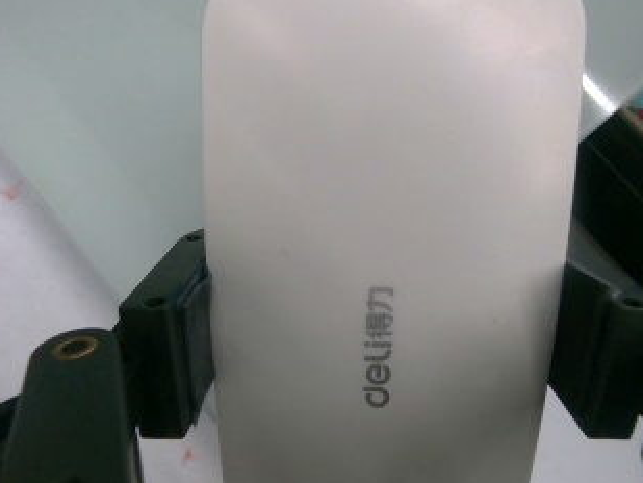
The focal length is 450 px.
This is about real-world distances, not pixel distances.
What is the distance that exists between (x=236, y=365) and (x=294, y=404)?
0.013 m

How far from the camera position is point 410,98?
0.074m

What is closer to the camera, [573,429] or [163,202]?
[163,202]

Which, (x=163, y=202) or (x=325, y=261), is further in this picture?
(x=163, y=202)

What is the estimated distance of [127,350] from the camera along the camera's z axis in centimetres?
7.1

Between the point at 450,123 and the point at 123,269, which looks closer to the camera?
the point at 450,123

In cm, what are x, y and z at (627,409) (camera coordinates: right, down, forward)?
(5.0, 2.8, 7.2)

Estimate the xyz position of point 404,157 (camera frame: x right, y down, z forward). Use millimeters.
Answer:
(14, -14, 76)

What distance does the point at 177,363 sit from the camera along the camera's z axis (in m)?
0.073

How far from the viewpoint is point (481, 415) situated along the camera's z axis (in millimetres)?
84

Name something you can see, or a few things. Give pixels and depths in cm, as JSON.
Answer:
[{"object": "eraser", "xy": [394, 202], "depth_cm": 7.7}, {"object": "board", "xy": [71, 150], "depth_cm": 18.9}]

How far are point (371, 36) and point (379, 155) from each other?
0.019 metres

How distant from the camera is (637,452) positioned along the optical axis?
33.2 cm

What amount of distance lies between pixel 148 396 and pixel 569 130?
0.082 m

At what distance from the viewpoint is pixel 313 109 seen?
75mm

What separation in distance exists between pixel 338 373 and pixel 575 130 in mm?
59

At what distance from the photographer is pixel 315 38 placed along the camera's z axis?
0.074m

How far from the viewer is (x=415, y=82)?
73 mm
